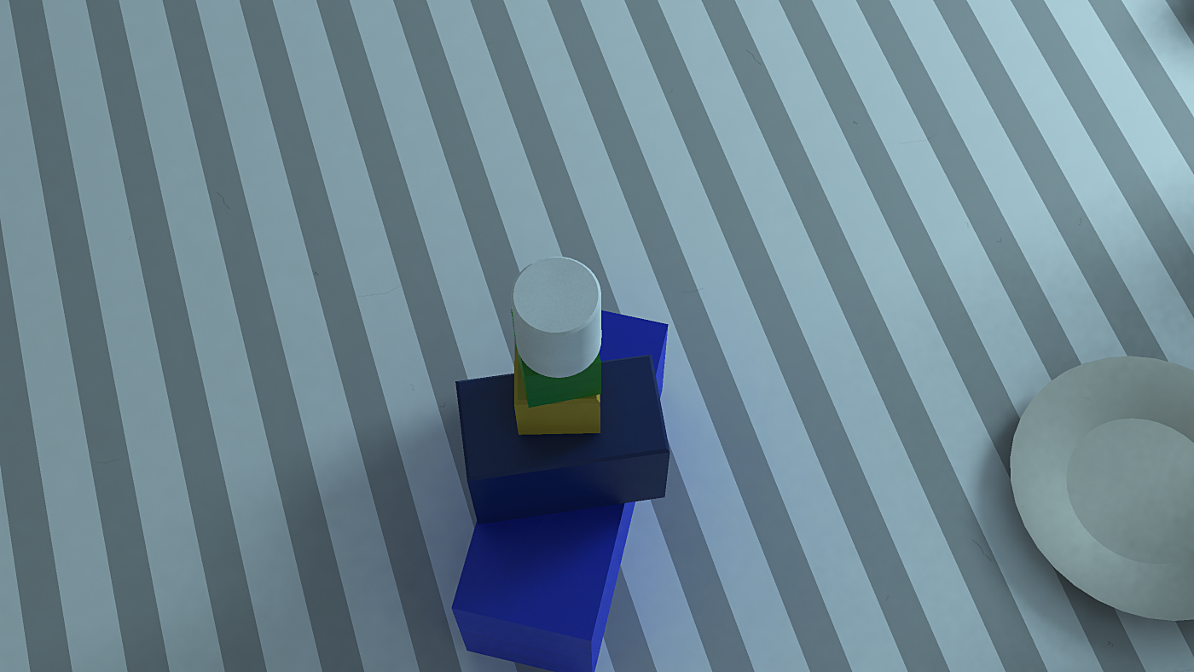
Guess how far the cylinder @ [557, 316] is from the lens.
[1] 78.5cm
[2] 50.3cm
[2]
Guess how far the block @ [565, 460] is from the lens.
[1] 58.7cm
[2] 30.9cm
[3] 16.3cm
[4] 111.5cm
[1]
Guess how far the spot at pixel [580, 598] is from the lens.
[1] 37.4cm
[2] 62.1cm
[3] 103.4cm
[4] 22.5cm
[2]
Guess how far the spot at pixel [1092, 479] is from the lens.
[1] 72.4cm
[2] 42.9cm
[1]
